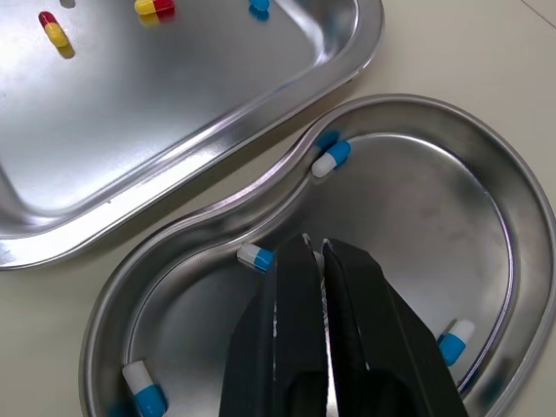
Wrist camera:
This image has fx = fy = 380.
How far does point [355, 43] lie from the point of view of this shot? A rough figure will do. Write numbers in words.
seventeen centimetres
Point [19, 348] is how far from the camera? A rough figure will do. Write numbers in words.
fourteen centimetres
How far does point [97, 345] lie from the point of view of this shot? A rough figure will do. Write numbers in words.
twelve centimetres
Does point [244, 165] or point [173, 238] sit farther from the camera?
point [244, 165]
the depth at point [88, 332]? A rough figure will do. Write numbers in words.
twelve centimetres
Please report the distance between the lens and point [533, 301]. A rough figure will do. Write numbers in words.
thirteen centimetres
